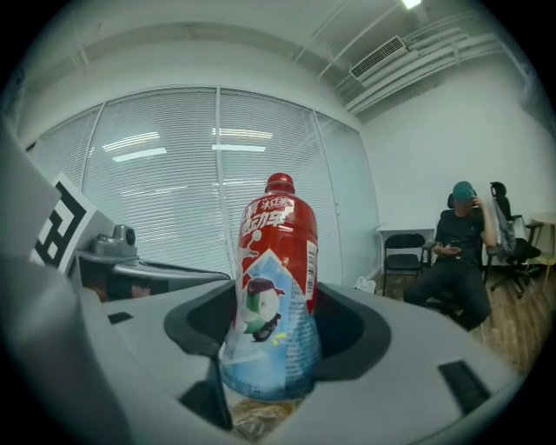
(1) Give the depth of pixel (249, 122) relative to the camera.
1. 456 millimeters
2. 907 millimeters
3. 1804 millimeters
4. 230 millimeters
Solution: 2
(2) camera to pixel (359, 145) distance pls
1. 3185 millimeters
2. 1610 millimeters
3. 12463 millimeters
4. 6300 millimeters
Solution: 2
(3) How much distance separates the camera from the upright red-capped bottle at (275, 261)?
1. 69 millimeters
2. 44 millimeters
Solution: 1
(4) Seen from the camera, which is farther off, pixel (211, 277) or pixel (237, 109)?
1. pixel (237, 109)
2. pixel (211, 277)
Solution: 1
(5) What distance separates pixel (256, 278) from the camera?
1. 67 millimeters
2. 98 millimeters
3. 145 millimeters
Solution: 1
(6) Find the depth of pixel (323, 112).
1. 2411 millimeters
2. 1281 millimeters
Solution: 2
